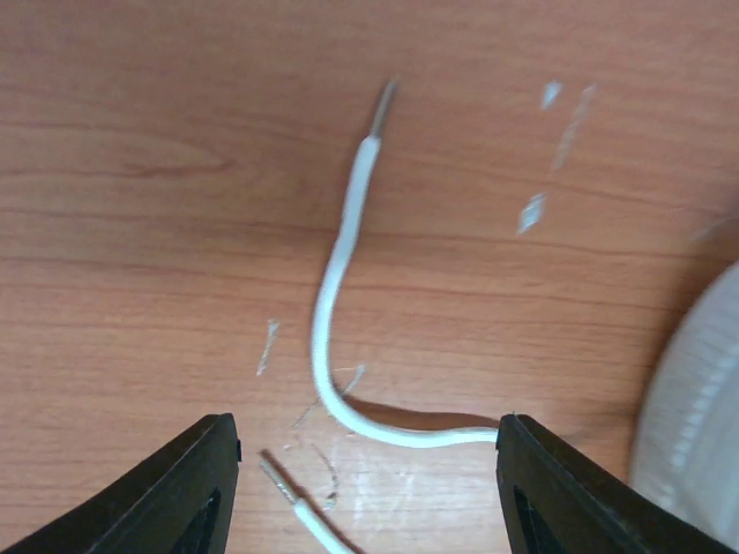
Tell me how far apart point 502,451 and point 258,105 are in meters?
0.117

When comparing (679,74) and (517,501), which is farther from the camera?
(679,74)

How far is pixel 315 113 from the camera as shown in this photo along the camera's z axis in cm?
13.9

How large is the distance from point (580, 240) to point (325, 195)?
8.8 cm

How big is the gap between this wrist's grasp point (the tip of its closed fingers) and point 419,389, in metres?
0.062

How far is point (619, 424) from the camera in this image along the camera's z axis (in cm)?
16.4

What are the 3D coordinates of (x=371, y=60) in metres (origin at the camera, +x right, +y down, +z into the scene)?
(0.002, -0.068, 0.139)

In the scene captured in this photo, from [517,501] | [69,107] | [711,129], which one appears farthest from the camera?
[711,129]

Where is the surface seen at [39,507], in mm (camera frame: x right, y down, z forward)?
(-107, 75, 146)

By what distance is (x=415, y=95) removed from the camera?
0.142 meters

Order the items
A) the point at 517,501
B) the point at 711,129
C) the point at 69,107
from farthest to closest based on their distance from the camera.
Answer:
the point at 711,129, the point at 69,107, the point at 517,501

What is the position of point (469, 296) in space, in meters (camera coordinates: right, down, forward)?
(0.035, 0.006, 0.152)

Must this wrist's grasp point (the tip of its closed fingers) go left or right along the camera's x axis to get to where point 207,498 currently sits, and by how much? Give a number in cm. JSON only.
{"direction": "left", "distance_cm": 3.1}

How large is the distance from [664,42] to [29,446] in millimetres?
245

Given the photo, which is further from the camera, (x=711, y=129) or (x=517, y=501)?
(x=711, y=129)

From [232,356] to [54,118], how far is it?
0.291 ft

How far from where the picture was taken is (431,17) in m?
0.139

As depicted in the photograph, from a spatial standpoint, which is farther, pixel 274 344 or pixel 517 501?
pixel 274 344

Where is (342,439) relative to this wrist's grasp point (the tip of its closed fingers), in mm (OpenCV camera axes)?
(-9, 20, 59)

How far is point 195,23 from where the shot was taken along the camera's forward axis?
0.435ft

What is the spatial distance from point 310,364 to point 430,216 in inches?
2.46

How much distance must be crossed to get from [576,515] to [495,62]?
129mm

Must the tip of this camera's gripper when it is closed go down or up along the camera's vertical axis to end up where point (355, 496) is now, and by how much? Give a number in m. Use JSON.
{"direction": "down", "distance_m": 0.042}

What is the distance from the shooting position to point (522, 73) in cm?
14.4

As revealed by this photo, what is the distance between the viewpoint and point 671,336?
0.162 meters

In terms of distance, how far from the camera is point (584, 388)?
0.161 metres

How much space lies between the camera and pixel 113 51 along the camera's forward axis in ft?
0.431
